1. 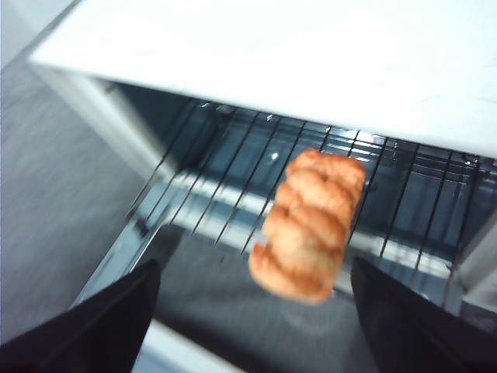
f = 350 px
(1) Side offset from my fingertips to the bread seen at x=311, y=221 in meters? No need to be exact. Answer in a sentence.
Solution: To be in line with the bread seen at x=311, y=221, the fingertips should slide 0.03 metres to the right.
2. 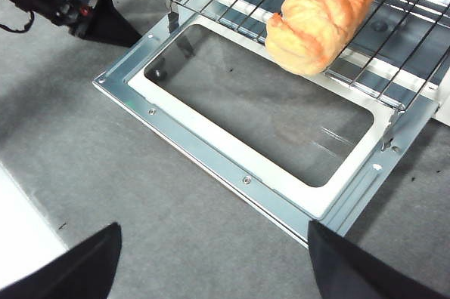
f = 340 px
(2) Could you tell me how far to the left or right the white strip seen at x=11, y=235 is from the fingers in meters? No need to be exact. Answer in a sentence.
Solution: Compared with the fingertips, the white strip seen at x=11, y=235 sits off to the side by 0.20 metres to the left.
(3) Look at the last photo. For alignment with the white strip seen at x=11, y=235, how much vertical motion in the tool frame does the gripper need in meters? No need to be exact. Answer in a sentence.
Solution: Seen from the wrist camera, the white strip seen at x=11, y=235 sits off the gripper axis vertically, at 0.13 metres down.
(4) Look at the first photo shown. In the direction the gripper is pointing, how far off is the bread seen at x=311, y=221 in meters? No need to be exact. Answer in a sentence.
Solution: Looking down the gripper's axis, the fingertips are behind the bread seen at x=311, y=221 by 0.09 metres.
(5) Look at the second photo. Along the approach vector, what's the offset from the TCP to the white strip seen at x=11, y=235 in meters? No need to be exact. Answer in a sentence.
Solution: Along the gripper's pointing direction, the white strip seen at x=11, y=235 lies ahead of the fingertips by 0.19 metres.
